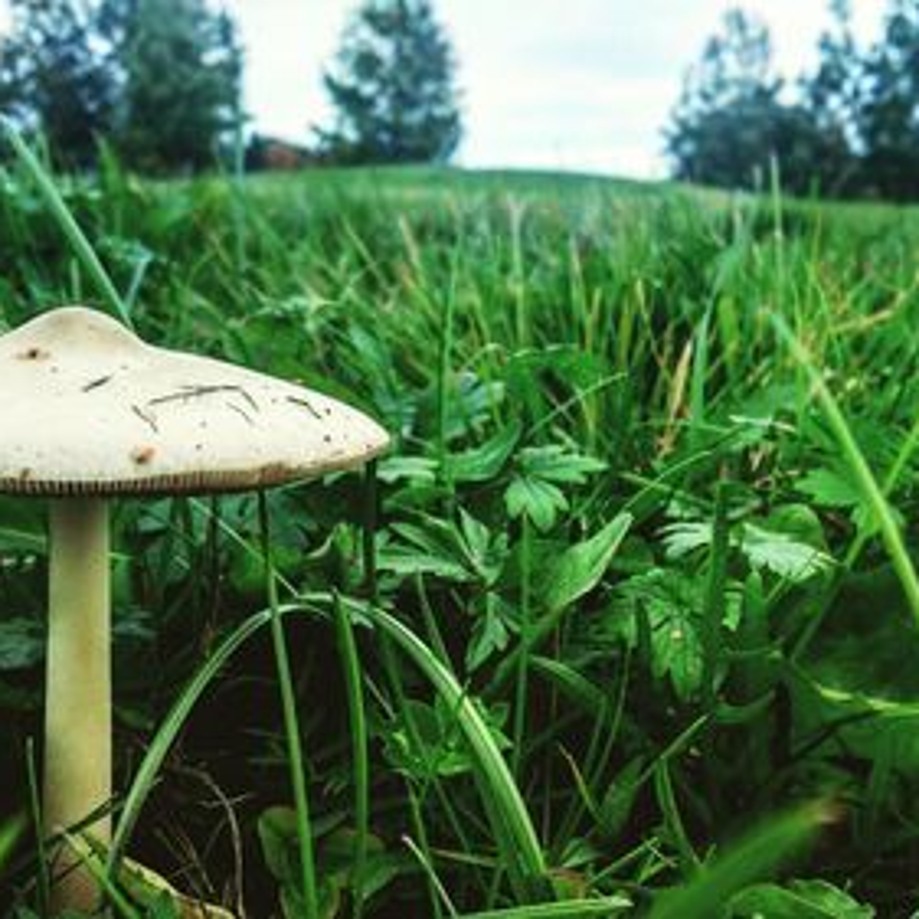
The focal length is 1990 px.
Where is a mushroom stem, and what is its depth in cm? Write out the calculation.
Pixel: (76, 698)
Endpoints: (76, 907), (80, 498)
Apparent size = sqrt((80 - 76)^2 + (907 - 498)^2) = 409 px
Real size ≈ 7.1 cm
Distance = focal length * real size / apparent size = 1990 * 7.1 / 409 = 34.5 cm
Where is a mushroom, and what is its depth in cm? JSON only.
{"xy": [76, 459], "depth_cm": 30.8}
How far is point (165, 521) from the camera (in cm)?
42.1
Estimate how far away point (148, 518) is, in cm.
42.4
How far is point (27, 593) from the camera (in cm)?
39.5
